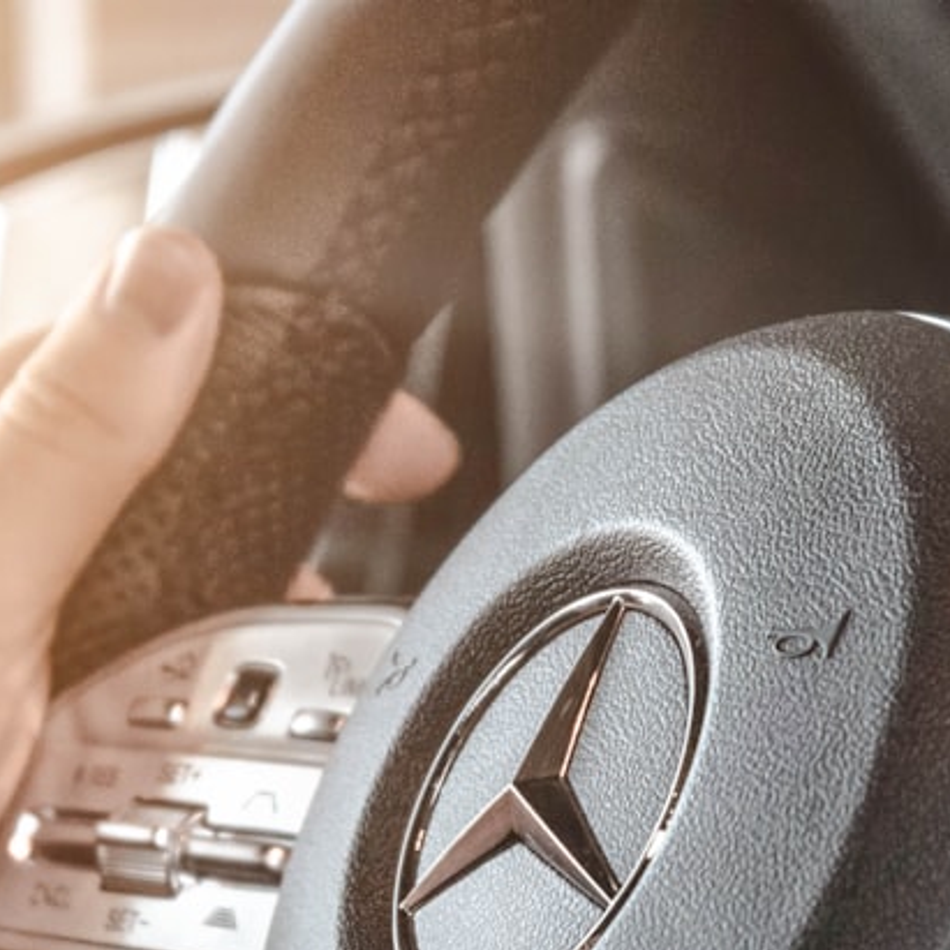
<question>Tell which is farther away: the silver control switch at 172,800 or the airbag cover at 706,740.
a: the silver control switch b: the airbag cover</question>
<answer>a</answer>
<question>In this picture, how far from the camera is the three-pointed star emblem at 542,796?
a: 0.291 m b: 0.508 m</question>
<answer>b</answer>
